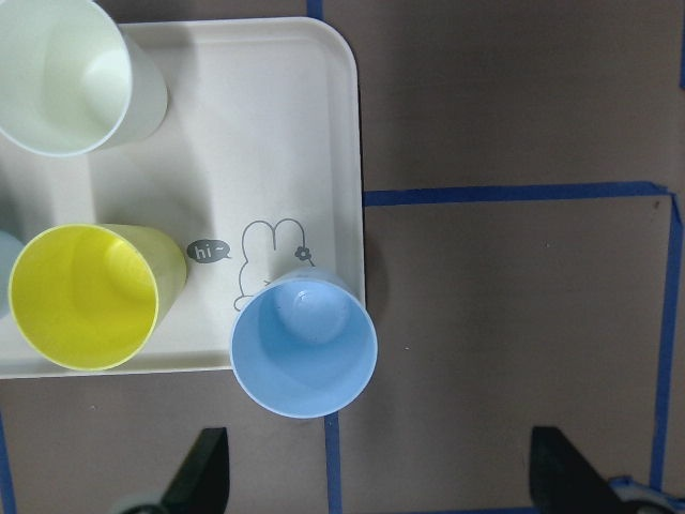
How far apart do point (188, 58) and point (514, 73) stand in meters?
0.207

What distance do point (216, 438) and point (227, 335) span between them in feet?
0.710

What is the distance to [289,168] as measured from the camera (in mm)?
326

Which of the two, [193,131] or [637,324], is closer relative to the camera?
[193,131]

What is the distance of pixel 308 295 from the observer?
0.340 meters

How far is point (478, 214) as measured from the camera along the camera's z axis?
13.17 inches

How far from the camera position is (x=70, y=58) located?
11.16 inches

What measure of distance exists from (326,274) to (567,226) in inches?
6.65

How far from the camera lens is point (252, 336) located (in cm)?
28.9

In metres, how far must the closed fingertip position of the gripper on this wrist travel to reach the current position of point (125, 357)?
0.159

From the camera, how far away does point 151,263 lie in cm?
25.7

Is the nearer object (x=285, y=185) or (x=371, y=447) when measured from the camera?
(x=285, y=185)

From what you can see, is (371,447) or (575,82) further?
(371,447)

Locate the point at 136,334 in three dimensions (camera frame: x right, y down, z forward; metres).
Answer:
(-0.123, 0.044, 0.292)

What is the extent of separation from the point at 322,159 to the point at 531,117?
13.9 cm

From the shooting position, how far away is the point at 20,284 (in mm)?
253

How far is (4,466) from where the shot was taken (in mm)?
360

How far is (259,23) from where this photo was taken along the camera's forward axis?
1.002 feet

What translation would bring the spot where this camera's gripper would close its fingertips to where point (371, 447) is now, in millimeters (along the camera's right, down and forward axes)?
(7, 80, 204)

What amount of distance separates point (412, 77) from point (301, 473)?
289mm

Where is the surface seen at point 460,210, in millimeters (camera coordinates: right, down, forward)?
(78, -33, 334)

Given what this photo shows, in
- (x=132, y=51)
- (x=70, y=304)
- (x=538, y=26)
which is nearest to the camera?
(x=132, y=51)

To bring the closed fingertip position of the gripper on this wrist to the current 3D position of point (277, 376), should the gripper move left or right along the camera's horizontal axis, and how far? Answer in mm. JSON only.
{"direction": "left", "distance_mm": 52}

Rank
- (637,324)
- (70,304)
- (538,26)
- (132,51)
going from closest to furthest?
(132,51)
(70,304)
(538,26)
(637,324)

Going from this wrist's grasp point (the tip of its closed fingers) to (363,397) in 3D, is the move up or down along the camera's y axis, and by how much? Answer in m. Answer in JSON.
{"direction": "down", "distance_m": 0.042}

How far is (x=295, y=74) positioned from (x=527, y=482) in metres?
0.334

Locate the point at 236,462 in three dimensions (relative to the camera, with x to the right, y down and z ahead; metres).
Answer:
(-0.080, 0.149, 0.363)
